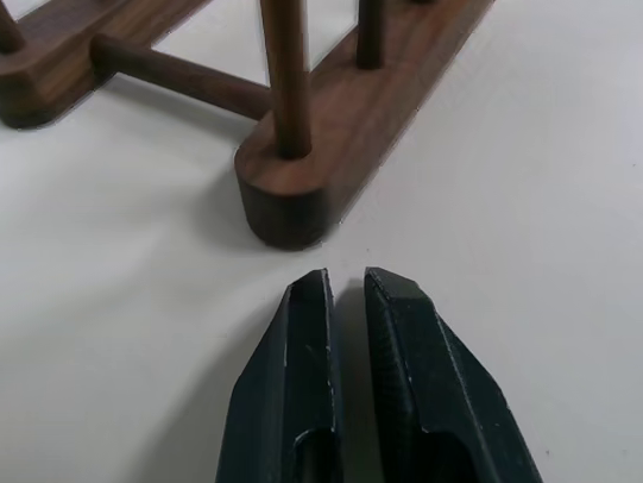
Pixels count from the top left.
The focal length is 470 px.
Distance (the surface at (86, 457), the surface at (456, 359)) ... 67 mm
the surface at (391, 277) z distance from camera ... 95 mm
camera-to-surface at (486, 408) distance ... 64 mm
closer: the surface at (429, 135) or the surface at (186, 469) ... the surface at (186, 469)
